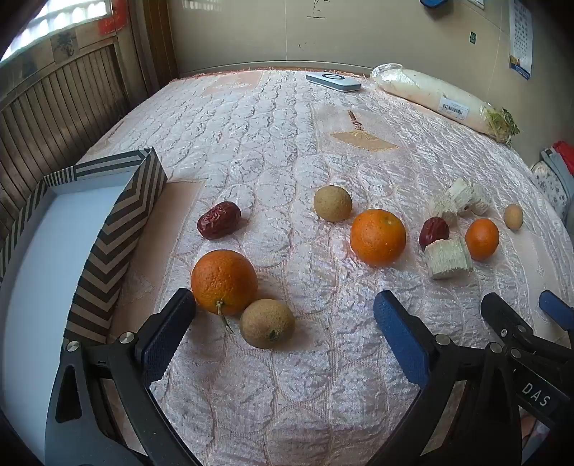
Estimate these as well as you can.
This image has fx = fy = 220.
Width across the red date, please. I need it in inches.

0.8

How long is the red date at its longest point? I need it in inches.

1.1

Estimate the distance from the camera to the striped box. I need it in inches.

4.4

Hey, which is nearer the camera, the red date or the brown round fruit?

brown round fruit

